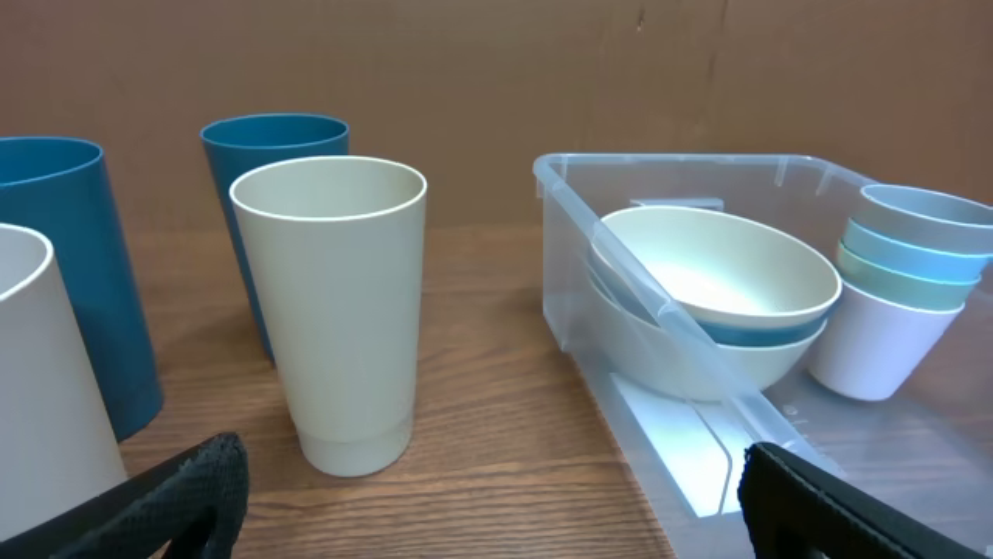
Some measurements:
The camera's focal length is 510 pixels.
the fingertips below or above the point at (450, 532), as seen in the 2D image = above
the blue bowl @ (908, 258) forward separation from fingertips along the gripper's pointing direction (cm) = 21
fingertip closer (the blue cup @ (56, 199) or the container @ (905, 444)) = blue cup
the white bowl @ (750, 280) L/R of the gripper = right
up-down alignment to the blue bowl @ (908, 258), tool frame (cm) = 5 down
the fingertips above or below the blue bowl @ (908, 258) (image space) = below
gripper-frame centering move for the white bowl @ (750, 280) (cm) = 20 to the right and 10 down
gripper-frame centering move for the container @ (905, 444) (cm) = 27 to the right and 17 down
